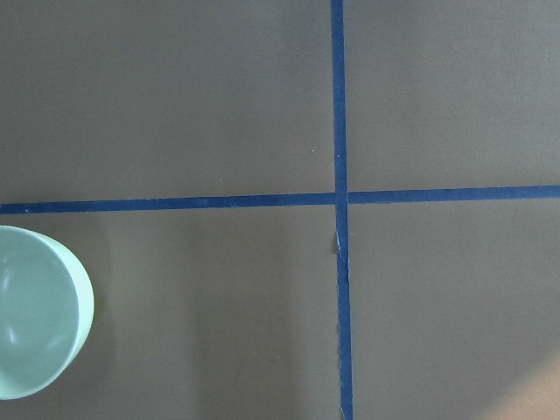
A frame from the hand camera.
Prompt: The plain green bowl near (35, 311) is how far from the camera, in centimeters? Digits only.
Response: 36.3

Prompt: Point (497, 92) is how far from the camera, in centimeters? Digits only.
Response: 33.2

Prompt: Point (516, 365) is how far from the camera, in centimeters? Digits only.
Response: 32.9

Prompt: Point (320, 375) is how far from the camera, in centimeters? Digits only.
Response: 34.5

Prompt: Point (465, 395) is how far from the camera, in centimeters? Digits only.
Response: 33.3

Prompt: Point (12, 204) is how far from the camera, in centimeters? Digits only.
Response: 37.7

